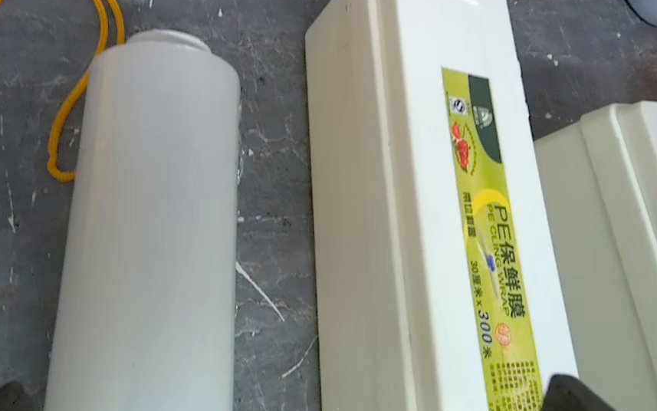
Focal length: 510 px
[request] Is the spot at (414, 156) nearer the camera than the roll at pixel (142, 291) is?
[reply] nope
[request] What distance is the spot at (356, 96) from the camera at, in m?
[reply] The camera is 0.24 m from the spot at (356, 96).
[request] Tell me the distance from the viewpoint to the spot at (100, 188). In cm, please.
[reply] It's about 18 cm away.
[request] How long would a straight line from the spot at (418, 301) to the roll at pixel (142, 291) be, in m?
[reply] Best guess: 0.10 m.
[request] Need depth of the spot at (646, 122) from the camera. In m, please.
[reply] 0.30 m, roughly.
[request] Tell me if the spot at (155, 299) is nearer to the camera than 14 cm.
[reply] nope
